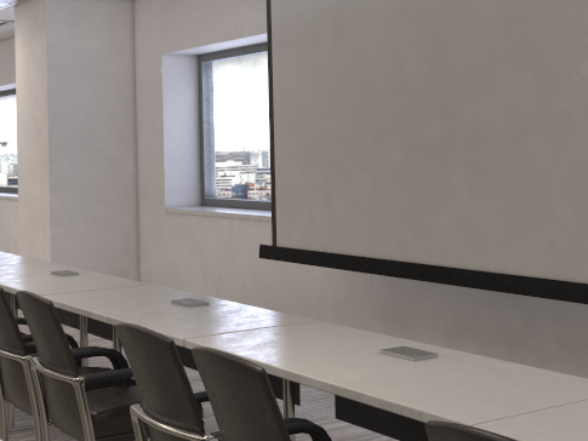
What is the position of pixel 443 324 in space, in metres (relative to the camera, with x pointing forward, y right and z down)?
(6.69, 0.92, 0.64)

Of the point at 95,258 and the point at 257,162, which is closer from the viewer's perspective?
the point at 257,162

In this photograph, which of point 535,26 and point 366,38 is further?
point 366,38

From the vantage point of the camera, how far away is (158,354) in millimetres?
3141

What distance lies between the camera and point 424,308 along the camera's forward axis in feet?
22.4

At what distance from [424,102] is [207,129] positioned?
4.64 m

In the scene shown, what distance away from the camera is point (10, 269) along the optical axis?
6333mm

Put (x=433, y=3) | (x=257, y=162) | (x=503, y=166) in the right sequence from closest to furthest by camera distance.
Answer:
(x=503, y=166)
(x=433, y=3)
(x=257, y=162)

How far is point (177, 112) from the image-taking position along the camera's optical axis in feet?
32.8

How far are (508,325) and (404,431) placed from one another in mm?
2622

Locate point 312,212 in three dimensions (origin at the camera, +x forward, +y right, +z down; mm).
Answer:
(6702, 114, -51)

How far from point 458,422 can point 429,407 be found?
0.15 meters

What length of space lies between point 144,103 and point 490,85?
555 centimetres

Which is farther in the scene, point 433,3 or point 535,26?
point 433,3

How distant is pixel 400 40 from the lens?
5841mm

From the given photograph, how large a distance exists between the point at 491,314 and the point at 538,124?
64.8 inches

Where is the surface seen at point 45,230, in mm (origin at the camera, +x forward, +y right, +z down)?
(10147, -2308, 88)

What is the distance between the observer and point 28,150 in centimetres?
1047

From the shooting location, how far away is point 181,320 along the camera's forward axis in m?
4.27

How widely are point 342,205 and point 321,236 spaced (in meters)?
0.30

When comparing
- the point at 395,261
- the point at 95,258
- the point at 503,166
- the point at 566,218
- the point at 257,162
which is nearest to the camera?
the point at 566,218

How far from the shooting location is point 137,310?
4560mm

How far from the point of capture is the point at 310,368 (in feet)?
10.7
